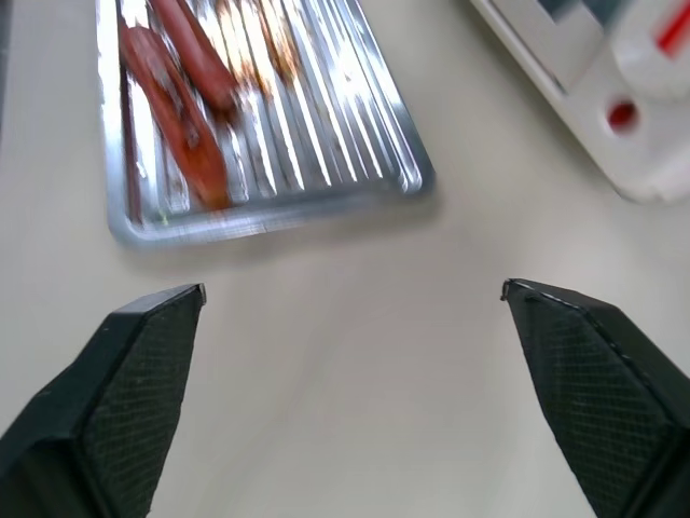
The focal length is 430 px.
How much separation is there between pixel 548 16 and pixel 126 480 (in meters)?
0.230

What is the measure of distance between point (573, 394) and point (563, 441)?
0.011m

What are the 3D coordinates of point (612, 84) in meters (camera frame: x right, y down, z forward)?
(0.112, -0.071, 0.171)

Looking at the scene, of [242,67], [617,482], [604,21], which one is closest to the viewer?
[617,482]

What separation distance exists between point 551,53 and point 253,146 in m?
0.146

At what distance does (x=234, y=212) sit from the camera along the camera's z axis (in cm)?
18.8

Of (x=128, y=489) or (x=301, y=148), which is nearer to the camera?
(x=128, y=489)

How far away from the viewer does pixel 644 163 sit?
6.33 inches

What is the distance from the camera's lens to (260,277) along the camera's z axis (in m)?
0.174

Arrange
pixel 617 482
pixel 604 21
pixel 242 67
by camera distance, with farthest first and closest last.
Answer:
pixel 242 67 > pixel 604 21 > pixel 617 482

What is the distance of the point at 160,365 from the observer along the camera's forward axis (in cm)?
7.6

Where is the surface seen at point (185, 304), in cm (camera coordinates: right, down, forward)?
(-3.3, 1.0, 9.2)

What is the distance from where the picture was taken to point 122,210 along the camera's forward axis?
178mm

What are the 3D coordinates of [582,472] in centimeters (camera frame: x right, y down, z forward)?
(4.2, 3.7, 7.2)

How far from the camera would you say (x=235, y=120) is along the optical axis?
0.695 feet

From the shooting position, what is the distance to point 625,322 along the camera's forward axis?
7.1 cm

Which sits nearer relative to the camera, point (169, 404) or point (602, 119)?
point (169, 404)

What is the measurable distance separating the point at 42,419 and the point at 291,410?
95mm

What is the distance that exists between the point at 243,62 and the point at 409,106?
0.309 ft

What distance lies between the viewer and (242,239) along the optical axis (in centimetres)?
18.1

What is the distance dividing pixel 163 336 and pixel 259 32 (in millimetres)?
220

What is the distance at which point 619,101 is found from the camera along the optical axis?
169mm

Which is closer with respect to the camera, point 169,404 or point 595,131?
point 169,404
